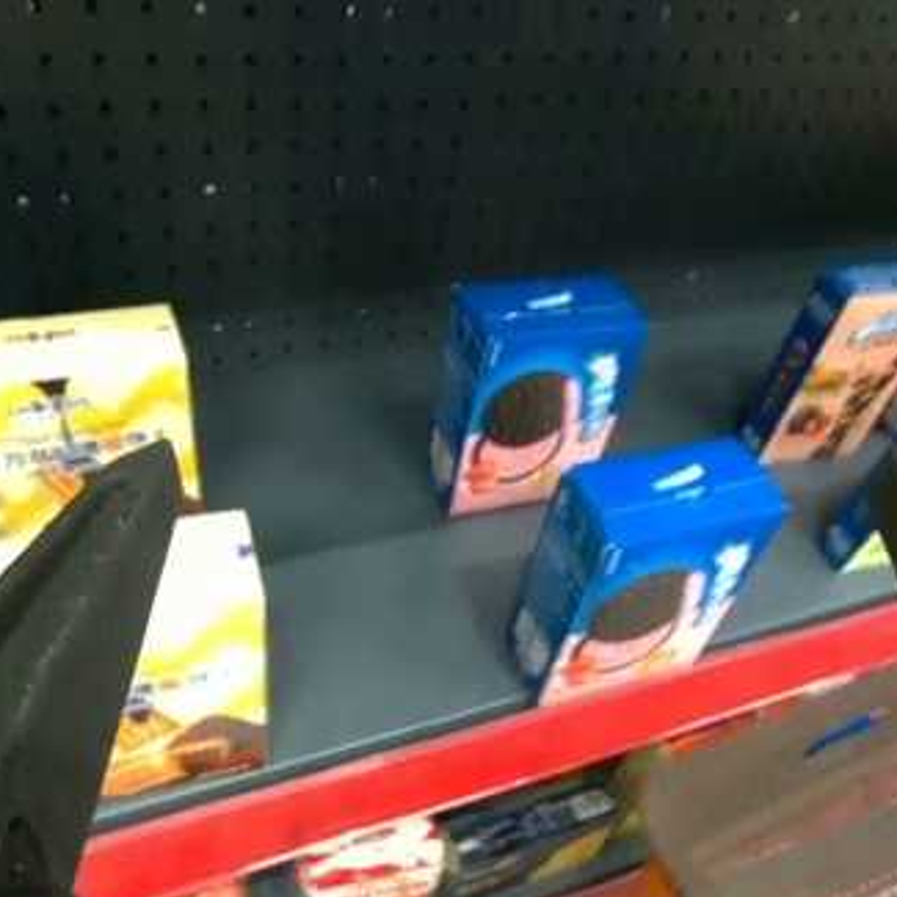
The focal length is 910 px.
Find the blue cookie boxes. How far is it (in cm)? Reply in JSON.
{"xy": [641, 564], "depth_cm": 41.6}
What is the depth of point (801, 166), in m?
0.74
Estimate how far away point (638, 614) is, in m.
0.45
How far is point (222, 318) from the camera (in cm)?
63.8
